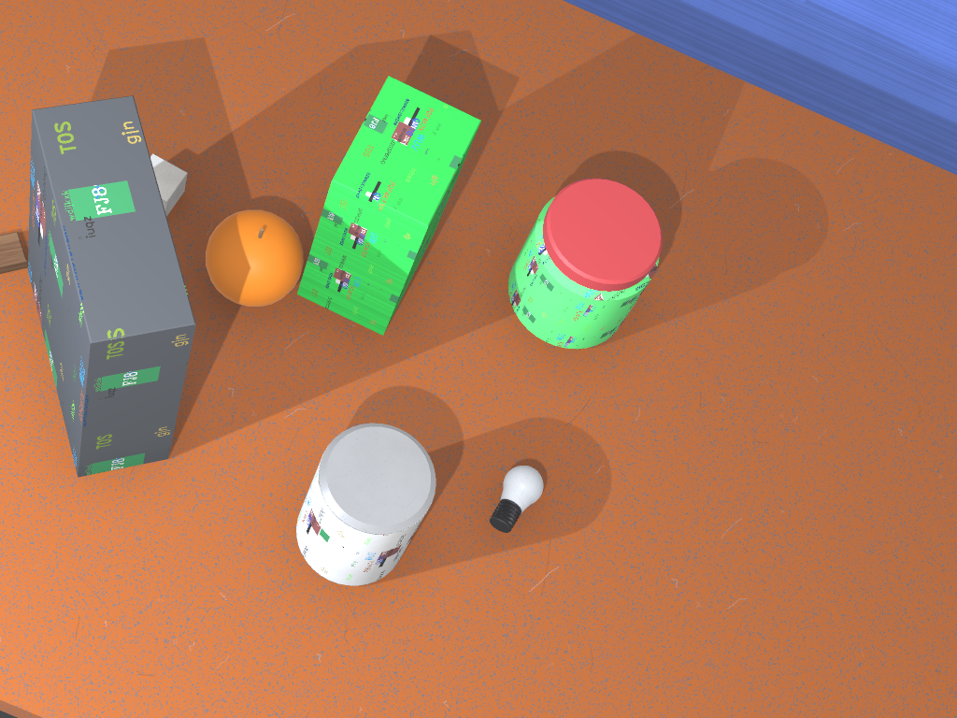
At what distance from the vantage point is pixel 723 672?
1.29 meters

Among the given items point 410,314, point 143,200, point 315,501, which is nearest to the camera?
point 143,200

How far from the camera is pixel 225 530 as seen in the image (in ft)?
4.10

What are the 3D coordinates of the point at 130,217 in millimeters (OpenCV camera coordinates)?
(-202, -82, 1096)

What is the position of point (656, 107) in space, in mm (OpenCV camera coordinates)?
(139, -196, 1473)

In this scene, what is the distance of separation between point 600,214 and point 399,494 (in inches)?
10.18

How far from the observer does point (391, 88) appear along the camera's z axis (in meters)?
1.23

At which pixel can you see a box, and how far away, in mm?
[386,204], 1193 mm

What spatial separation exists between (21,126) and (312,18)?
23.9 cm

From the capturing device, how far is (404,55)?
1.44 meters

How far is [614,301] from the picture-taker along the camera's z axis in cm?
129.4

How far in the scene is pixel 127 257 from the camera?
42.71 inches

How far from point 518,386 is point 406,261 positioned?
154 mm

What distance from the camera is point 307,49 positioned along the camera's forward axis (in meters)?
1.42

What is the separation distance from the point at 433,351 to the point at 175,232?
0.659 feet

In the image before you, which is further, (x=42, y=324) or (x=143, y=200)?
(x=42, y=324)

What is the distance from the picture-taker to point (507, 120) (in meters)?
1.44

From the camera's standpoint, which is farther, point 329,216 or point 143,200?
point 329,216
